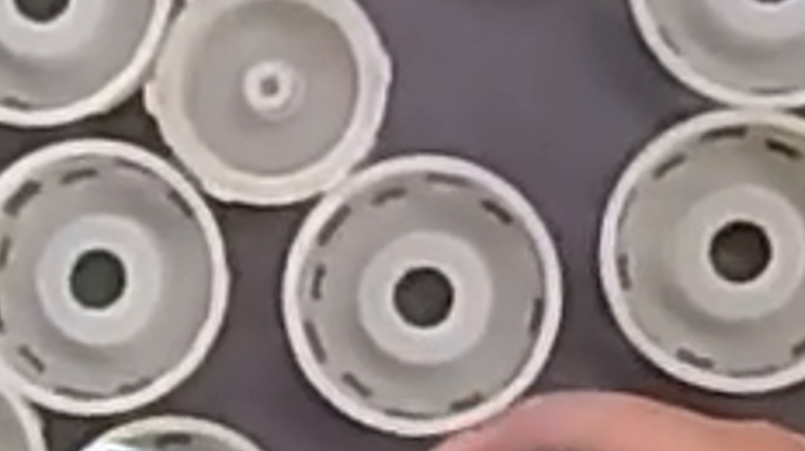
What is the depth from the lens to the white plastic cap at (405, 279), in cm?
49.9
